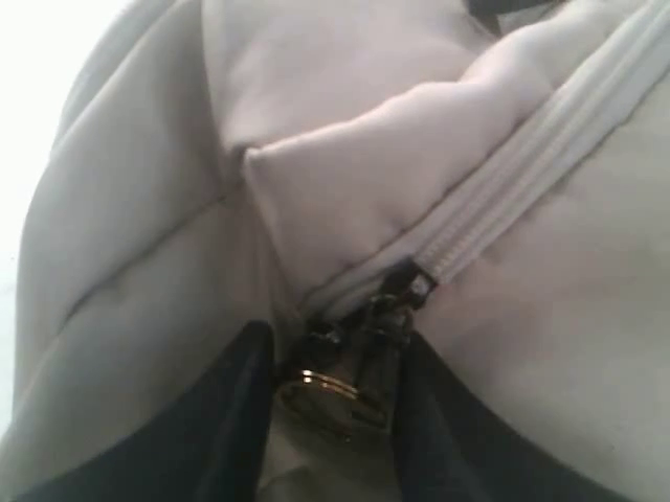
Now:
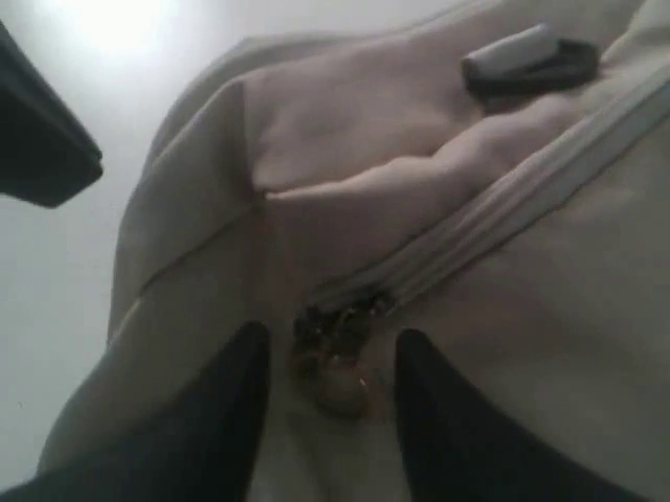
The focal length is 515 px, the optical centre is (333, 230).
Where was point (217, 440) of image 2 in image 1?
on the gripper
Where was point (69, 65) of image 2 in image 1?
out of view
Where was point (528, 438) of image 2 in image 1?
on the gripper
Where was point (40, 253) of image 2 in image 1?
out of view
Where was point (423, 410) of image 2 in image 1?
on the gripper
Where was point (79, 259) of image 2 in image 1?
out of view
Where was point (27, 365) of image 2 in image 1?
out of view
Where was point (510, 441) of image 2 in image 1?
on the gripper
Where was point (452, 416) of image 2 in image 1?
on the gripper
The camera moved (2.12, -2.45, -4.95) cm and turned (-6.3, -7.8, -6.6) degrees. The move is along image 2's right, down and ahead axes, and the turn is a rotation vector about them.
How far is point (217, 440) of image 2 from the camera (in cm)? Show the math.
Same point in image 1: it moves with the camera, so can't triangulate
Estimated depth ≈ 7.4 cm
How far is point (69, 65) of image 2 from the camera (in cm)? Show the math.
Same point in image 1: out of view, so can't triangulate
Estimated depth ≈ 41.5 cm
